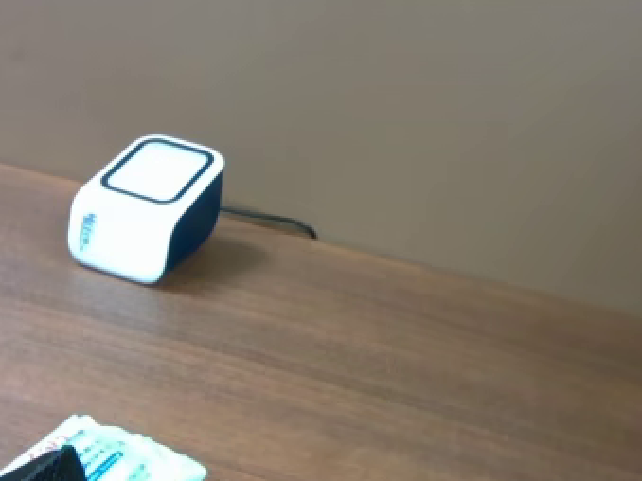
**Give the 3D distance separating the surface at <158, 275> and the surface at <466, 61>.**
32.9 centimeters.

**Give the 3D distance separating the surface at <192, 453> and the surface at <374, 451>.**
10.8 centimeters.

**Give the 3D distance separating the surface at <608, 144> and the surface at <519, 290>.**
16.9 centimeters.

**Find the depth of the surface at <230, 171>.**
65.4 centimeters.

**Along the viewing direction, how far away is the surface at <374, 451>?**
37.6 centimeters.

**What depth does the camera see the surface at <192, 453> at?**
35.5 centimeters.

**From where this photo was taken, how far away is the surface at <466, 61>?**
55.4 centimeters.

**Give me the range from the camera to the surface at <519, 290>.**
62.0 centimeters.

